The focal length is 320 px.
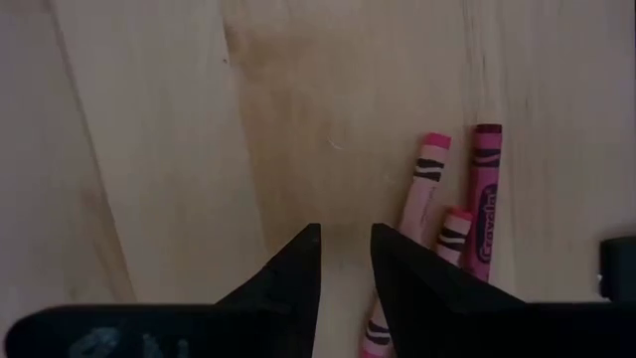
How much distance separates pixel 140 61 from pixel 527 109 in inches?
5.28

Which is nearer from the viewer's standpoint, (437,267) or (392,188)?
(437,267)

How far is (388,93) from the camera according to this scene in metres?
0.110

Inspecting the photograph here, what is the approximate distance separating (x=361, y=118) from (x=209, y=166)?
5.3 centimetres

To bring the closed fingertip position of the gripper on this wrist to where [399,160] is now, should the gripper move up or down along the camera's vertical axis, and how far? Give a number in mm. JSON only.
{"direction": "up", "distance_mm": 27}

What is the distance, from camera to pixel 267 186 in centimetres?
10.9

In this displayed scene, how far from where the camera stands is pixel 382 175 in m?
0.114

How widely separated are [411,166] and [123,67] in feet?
0.325

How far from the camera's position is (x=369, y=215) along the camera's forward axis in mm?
115

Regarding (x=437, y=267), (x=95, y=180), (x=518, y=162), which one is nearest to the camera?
(x=437, y=267)

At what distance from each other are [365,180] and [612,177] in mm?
103

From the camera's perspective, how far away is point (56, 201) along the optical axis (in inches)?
3.93

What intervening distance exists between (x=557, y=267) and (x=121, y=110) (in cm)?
17.2

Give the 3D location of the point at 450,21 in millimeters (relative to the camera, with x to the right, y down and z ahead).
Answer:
(45, -55, 110)

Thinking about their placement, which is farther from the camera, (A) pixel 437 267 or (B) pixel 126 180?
(B) pixel 126 180

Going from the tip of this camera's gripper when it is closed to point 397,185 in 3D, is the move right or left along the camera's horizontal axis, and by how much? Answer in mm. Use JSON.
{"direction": "right", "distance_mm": 17}

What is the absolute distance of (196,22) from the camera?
9.8 centimetres

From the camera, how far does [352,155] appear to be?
11.1 centimetres

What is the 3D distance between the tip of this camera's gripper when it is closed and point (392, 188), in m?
0.024

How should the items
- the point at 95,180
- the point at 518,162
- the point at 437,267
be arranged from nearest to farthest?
the point at 437,267 < the point at 95,180 < the point at 518,162

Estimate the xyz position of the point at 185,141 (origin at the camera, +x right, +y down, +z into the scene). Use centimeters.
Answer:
(-4.3, -1.3, 10.3)

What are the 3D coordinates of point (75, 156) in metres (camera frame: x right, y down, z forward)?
(-0.076, -0.008, 0.099)

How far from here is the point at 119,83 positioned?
0.098m

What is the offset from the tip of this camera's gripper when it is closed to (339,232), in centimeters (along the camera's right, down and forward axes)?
(-0.3, -0.1, 0.5)

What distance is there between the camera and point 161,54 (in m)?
0.098

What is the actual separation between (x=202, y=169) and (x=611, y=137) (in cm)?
15.5
